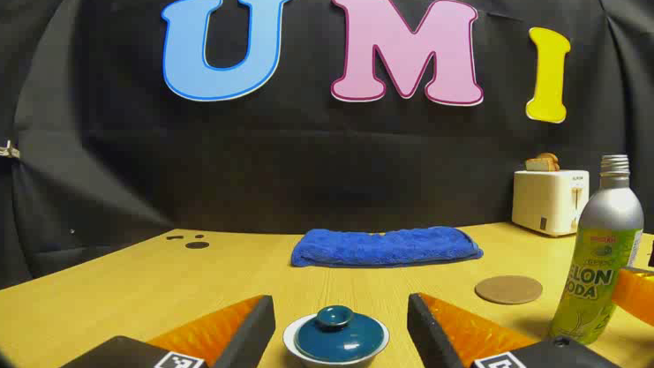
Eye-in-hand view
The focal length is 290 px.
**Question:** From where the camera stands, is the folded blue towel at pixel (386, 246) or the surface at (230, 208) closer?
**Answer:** The folded blue towel at pixel (386, 246) is closest.

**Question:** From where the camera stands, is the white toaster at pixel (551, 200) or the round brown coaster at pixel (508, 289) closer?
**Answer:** The round brown coaster is closest.

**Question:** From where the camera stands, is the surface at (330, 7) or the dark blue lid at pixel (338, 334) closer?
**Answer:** The dark blue lid at pixel (338, 334) is closest.

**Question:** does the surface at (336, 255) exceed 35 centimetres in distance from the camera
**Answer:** yes

